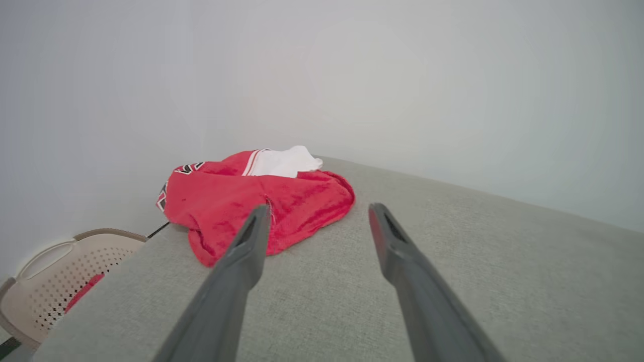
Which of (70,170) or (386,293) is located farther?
(70,170)

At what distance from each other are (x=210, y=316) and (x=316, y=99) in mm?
624

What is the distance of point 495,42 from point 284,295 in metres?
0.601

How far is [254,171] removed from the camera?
1.315 ft

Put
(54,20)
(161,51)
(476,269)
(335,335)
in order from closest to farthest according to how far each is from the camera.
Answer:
(335,335) < (476,269) < (54,20) < (161,51)

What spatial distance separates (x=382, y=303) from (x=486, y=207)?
267 mm

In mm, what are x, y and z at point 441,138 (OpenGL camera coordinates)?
(292, 90, -595)

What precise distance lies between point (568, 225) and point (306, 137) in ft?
1.858

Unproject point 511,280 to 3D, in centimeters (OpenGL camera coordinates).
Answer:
(20.6, -11.3, -26.0)

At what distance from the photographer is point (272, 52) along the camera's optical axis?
24.39 inches

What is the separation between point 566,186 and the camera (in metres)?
0.561

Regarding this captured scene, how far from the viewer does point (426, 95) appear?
22.22 inches

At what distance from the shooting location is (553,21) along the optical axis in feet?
1.460

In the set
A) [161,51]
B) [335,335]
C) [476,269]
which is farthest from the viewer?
[161,51]

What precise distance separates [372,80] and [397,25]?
122mm

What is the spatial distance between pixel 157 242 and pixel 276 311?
18.1 cm

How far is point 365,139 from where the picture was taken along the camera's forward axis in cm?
65.0

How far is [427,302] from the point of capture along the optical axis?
0.063m

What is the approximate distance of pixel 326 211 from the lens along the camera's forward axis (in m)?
0.327

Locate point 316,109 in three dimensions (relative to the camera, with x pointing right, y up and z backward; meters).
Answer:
(-0.009, 0.173, -0.653)

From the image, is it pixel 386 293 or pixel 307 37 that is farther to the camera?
pixel 307 37

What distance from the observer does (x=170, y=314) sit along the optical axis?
220mm

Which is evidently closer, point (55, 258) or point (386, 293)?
point (386, 293)
